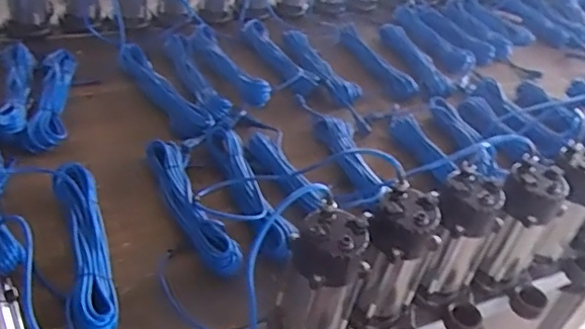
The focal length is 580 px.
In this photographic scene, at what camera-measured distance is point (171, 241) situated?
0.976 metres

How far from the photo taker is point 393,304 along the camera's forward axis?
896mm

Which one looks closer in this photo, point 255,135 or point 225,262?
point 225,262

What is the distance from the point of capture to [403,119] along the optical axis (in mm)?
1379

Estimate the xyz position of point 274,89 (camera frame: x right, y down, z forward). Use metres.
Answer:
(-0.044, -0.185, 1.424)

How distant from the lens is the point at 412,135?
1394 millimetres

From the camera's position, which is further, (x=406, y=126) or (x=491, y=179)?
(x=406, y=126)

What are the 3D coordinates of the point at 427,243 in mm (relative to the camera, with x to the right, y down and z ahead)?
(187, 110, 810)

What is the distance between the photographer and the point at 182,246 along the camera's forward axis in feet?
3.179

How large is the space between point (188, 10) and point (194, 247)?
74.8 centimetres

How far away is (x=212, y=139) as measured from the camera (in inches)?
47.12

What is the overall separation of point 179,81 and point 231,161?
340 millimetres

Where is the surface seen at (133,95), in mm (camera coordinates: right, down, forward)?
(-378, -163, 1356)

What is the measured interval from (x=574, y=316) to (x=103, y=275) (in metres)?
0.987

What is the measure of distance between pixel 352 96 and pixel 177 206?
0.604m

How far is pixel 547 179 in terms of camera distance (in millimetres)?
932

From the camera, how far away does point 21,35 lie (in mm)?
1307

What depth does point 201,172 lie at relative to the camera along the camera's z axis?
1134 millimetres

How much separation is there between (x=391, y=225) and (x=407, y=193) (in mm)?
69

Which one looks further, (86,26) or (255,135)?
(86,26)

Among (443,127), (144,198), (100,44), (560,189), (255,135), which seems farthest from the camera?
(443,127)

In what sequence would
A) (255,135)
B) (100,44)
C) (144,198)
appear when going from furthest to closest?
(100,44)
(255,135)
(144,198)

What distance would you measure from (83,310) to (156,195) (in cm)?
27.8
